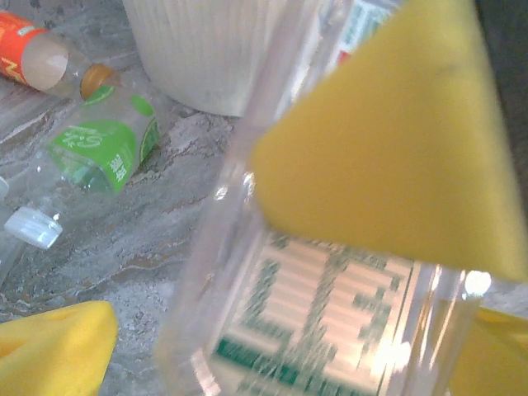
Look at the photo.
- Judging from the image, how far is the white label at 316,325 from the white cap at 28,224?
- 23.9 cm
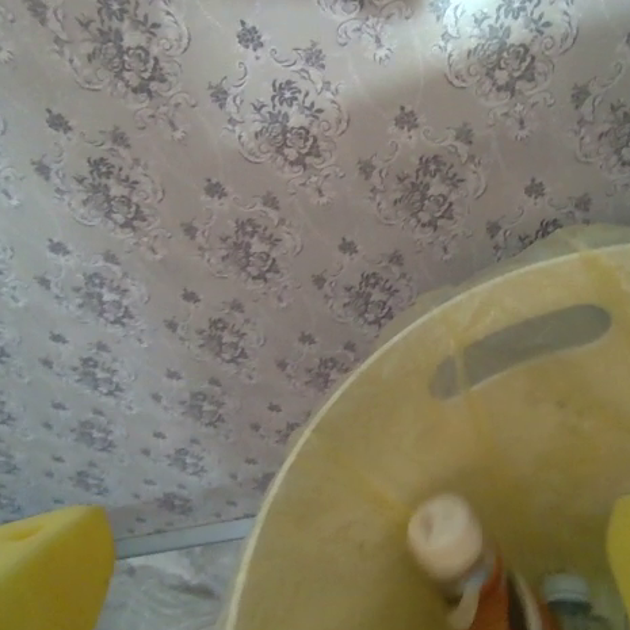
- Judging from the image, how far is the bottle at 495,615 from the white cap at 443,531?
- 5.5 cm
